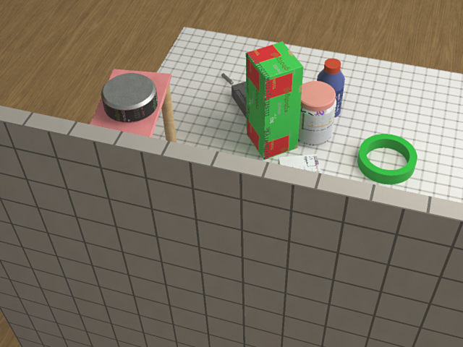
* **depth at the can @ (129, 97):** 996 mm
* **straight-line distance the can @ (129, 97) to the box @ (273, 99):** 244 mm
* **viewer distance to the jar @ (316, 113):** 1148 mm
